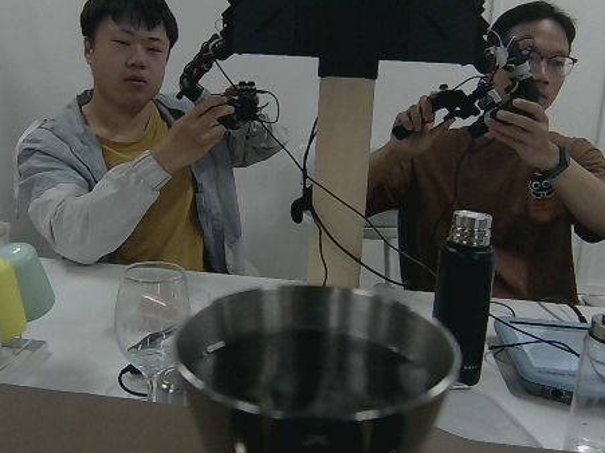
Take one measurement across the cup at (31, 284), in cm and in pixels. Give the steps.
Actual size ≈ 9.8 cm
Endpoints: (10, 243), (45, 312)
Apparent size = √((45 − 10)² + (312 − 243)²) = 77 px
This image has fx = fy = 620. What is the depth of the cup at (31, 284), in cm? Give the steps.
Distance = focal length × actual size ÷ apparent size = 620 × 9.8 ÷ 77 = 78.9 cm
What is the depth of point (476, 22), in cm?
100.8
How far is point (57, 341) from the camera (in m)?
0.901
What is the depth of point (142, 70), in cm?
124.8
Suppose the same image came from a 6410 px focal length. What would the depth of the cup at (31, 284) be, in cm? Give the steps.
Distance = focal length × actual size ÷ apparent size = 6410 × 9.8 ÷ 77 = 815.8 cm
